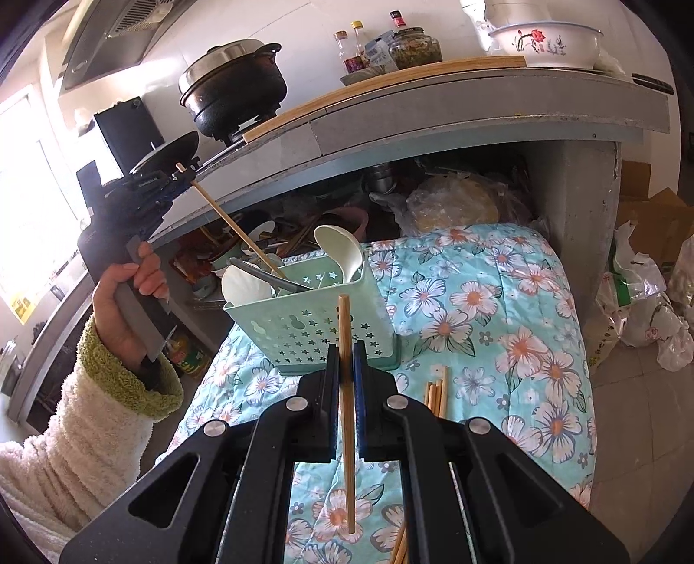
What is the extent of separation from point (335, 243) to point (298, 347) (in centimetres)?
14.5

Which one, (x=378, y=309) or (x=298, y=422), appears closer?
(x=298, y=422)

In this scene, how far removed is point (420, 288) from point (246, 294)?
0.822 feet

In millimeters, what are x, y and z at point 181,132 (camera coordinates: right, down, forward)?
(-788, -748, 962)

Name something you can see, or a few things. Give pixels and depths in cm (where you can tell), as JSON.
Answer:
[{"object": "basket", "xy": [312, 321], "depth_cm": 29.2}, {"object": "chopstick", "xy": [237, 228]}]

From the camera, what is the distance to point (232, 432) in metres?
0.07

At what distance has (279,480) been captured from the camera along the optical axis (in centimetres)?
5.1

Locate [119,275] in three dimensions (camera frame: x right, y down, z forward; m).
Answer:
(-0.208, -0.011, 0.181)

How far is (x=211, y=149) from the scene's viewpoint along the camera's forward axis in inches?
39.37

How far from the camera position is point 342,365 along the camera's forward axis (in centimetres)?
11.6

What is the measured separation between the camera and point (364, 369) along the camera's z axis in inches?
3.87

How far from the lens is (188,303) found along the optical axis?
1048mm

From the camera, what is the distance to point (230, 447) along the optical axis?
0.208 ft

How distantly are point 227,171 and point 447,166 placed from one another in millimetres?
476

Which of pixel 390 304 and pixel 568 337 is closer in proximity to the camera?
pixel 568 337

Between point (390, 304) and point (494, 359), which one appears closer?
point (494, 359)

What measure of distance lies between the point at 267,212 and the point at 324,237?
1022 mm

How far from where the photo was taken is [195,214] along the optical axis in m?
0.51
